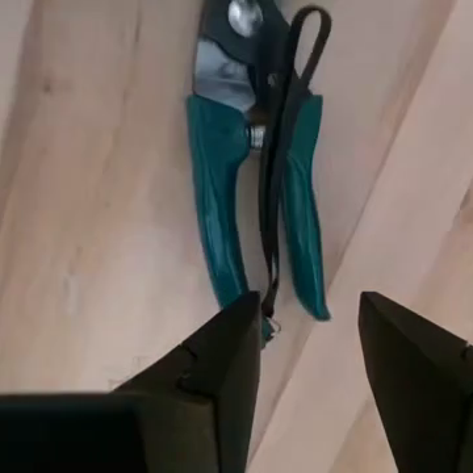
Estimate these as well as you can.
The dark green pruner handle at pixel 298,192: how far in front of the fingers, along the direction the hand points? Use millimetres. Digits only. 59
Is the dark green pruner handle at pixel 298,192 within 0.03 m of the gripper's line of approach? yes
